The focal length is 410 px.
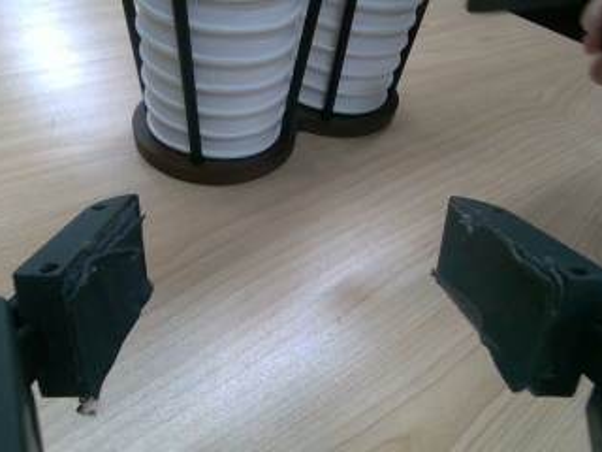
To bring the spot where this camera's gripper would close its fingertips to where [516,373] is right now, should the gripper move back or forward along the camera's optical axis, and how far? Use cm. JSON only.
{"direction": "back", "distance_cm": 2.8}

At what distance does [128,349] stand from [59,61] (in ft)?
0.844

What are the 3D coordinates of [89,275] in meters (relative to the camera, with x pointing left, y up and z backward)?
(0.039, -0.009, -0.072)

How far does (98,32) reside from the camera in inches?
13.53

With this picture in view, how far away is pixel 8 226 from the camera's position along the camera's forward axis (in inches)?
7.69

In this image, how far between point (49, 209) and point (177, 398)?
125mm

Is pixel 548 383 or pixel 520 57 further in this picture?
pixel 520 57

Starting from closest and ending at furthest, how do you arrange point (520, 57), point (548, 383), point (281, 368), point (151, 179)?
point (548, 383) < point (281, 368) < point (151, 179) < point (520, 57)

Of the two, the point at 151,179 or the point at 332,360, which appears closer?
the point at 332,360

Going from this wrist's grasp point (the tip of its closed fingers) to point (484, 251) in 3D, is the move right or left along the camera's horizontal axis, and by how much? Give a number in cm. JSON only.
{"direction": "right", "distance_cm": 3.9}

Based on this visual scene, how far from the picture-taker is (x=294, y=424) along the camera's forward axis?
16.1 cm

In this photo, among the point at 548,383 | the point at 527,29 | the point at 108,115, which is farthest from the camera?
the point at 527,29

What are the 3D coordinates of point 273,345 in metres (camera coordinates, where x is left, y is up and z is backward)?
(0.012, -0.053, -0.181)

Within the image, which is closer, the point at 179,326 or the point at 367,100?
the point at 179,326

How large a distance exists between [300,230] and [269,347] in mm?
72

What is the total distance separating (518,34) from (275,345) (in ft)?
1.618

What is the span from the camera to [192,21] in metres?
0.182

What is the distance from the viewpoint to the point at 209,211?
227mm

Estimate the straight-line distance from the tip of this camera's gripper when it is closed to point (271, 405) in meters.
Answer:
0.088

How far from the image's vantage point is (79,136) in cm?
24.9

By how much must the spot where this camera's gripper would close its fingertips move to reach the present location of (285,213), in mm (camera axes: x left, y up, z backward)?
(10, 9, -124)

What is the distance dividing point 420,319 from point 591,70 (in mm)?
158

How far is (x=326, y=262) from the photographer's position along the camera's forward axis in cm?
21.8

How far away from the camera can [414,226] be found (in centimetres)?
24.8

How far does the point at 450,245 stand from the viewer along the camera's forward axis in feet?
0.341

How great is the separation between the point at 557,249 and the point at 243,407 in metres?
0.127

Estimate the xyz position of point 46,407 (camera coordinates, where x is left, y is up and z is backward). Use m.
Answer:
(0.096, -0.069, -0.146)
